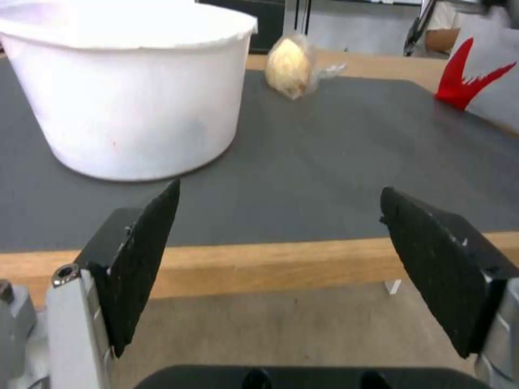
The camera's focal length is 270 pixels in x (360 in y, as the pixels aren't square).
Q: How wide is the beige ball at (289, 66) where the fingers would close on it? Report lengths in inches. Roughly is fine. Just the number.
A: 3
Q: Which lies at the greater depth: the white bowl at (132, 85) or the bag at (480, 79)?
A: bag
